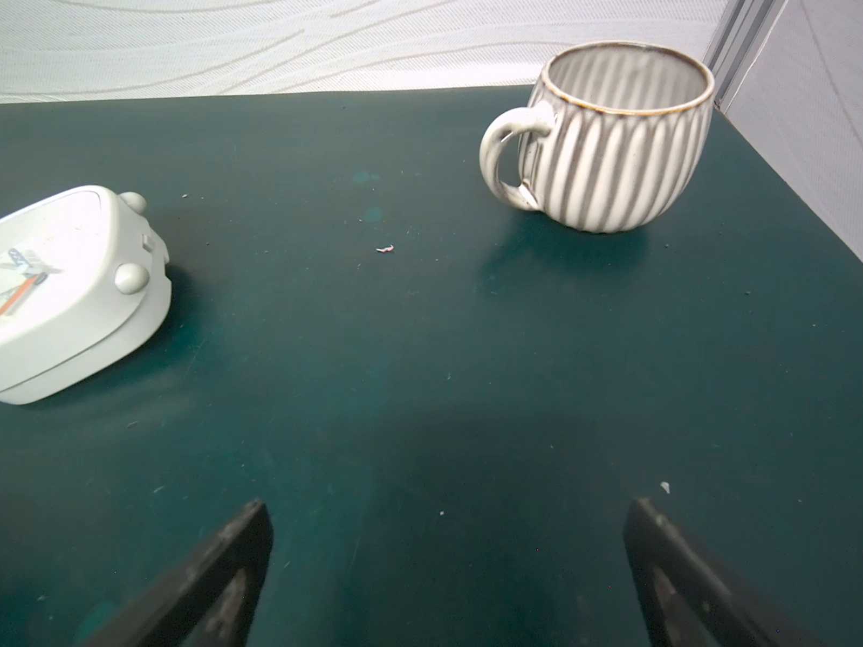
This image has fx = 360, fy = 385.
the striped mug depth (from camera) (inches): 7.5
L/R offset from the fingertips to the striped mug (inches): 3.5 to the right
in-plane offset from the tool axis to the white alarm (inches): 7.4 to the left / 0.8 up
